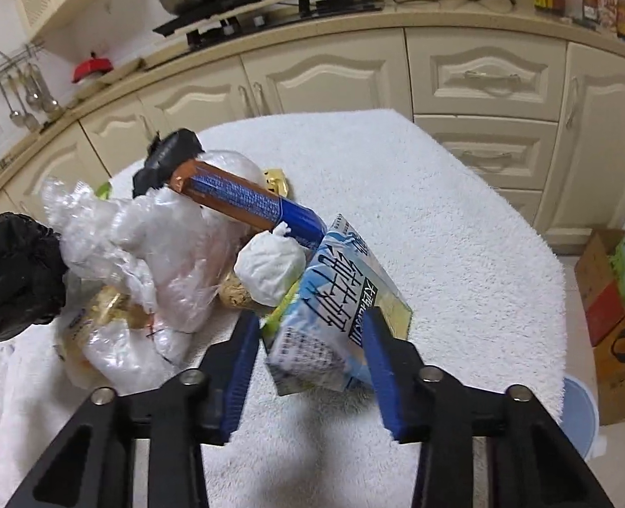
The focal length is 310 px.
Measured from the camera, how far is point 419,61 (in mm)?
547

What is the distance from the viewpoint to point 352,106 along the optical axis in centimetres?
67.7

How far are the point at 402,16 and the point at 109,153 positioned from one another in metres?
1.078

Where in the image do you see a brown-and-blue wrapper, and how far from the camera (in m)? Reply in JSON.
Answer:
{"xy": [245, 198], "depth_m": 0.150}

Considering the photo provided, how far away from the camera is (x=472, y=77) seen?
1.762ft

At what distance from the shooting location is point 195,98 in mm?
731

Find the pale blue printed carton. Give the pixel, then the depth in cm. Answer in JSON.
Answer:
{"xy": [335, 309], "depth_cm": 11.4}

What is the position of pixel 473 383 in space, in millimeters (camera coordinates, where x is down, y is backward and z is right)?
(60, -120, 74)

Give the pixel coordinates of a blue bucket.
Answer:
[582,415]

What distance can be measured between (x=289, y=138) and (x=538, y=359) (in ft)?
0.959

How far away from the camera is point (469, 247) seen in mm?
167

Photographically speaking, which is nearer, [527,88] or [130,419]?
[130,419]

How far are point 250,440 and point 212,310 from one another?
0.080 meters

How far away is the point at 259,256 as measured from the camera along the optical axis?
13.9 centimetres

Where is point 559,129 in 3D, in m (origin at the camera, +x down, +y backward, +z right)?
(-0.299, -0.541, 0.622)

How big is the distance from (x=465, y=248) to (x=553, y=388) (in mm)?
96

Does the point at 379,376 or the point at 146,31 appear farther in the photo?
the point at 146,31

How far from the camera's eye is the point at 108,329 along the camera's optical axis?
14.6 centimetres

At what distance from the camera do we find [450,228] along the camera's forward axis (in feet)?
0.586

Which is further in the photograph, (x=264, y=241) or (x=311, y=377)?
(x=264, y=241)
